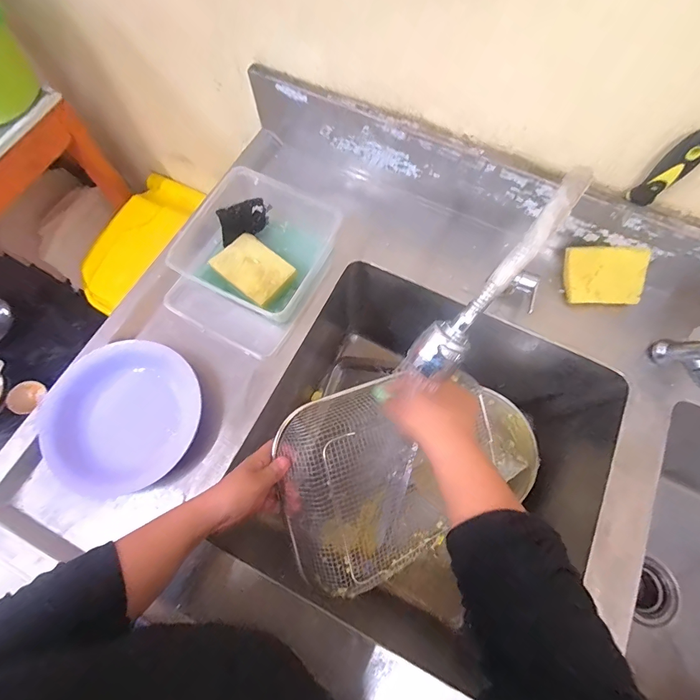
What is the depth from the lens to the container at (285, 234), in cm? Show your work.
Edge pixels: (195, 212), (318, 272)
Physical span across the line of sight ≈ 20.9 cm
Apparent span = √((318 - 195)² + (272 - 212)²) = 137 px
Focal length ≈ 370 px
Distance from the camera = focal length · physical span / apparent span = 370 · 20.9 / 137 = 56.4 cm
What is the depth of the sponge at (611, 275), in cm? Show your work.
Edge pixels: (562, 275), (646, 275)
Physical span across the line of sight ≈ 12.5 cm
Apparent span = 646 - 562 = 84 px
Distance from the camera = focal length · physical span / apparent span = 370 · 12.5 / 84 = 55.1 cm
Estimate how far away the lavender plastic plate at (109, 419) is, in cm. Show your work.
Edge pixels: (37, 418), (201, 418)
Physical span across the line of sight ≈ 21.5 cm
Apparent span = 201 - 37 = 164 px
Distance from the camera = focal length · physical span / apparent span = 370 · 21.5 / 164 = 48.5 cm
